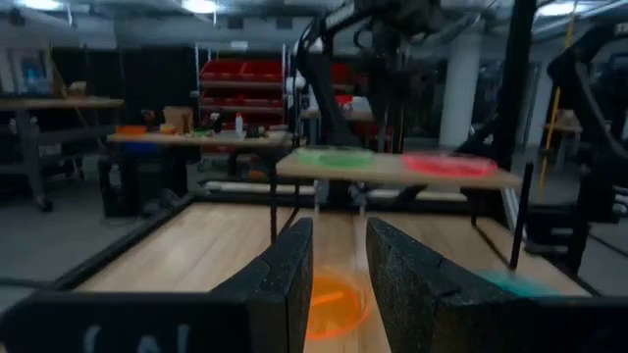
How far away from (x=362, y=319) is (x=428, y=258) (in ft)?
1.16

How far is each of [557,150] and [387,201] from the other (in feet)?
14.48

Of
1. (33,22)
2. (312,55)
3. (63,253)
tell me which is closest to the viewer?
(312,55)

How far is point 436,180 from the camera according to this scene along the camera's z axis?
0.50 m

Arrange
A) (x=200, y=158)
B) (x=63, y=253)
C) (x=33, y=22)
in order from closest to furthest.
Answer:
(x=63, y=253) < (x=200, y=158) < (x=33, y=22)

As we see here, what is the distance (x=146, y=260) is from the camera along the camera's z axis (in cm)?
51.6

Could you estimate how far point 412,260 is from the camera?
0.240 feet

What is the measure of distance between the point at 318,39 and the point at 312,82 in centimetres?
10.0

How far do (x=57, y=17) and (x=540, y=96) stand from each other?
267.75 inches

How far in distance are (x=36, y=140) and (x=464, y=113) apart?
5086mm

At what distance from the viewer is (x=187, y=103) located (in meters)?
4.14

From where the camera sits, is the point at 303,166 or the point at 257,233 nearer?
the point at 303,166

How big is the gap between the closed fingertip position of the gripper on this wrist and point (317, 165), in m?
0.44

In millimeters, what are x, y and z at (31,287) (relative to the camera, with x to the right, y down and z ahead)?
(-1725, 655, 1911)

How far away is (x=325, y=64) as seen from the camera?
0.78 metres

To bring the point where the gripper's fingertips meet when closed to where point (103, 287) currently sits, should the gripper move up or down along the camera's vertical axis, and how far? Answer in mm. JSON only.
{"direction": "down", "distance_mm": 132}

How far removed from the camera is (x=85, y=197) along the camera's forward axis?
355.9cm

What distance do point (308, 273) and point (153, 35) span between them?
562.6 cm

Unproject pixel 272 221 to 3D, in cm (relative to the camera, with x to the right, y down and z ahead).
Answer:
(-7.8, 7.3, 56.2)

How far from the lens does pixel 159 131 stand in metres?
3.30

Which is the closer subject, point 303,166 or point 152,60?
point 303,166

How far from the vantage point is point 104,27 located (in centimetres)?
462.6

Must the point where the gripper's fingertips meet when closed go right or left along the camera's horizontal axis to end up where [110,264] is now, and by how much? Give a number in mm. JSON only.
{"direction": "left", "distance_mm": 337}

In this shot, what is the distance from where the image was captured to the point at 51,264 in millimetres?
2177

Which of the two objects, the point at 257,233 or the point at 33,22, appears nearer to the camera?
the point at 257,233

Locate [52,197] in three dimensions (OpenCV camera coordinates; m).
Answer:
(-2.949, 0.198, 3.518)

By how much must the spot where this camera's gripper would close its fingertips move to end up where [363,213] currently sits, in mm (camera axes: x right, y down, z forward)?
(102, 60, 647)
